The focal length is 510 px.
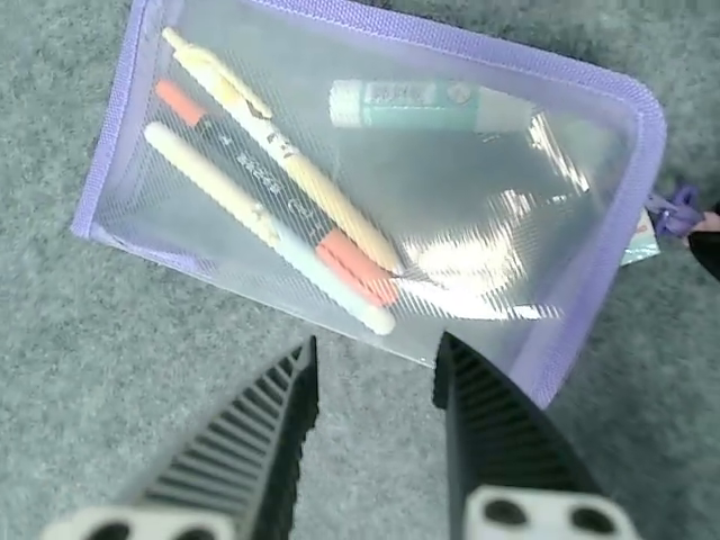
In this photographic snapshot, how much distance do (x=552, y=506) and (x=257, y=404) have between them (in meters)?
0.06

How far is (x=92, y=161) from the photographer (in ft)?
0.83

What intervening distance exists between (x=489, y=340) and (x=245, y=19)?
0.18 m

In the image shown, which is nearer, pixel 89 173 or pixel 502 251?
pixel 502 251

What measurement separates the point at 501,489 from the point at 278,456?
0.126 feet

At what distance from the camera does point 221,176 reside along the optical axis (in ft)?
0.79

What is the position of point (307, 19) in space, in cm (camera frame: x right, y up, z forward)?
(-2.3, 11.4, 23.2)

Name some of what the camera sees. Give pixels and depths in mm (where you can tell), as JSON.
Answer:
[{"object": "clear pouch", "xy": [371, 179]}, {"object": "pale green glue stick", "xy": [429, 106], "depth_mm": 221}]

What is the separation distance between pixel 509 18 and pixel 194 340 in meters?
0.20

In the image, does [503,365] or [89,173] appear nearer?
[503,365]

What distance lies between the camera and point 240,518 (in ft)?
0.25

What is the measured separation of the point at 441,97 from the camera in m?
0.22

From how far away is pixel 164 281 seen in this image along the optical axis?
0.817 feet

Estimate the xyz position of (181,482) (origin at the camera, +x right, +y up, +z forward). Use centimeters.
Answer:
(-2.8, -3.4, 8.2)

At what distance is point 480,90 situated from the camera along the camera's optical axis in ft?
0.69

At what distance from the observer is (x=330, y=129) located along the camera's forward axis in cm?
23.2

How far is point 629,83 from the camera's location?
0.16 m

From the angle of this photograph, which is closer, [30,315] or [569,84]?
[569,84]
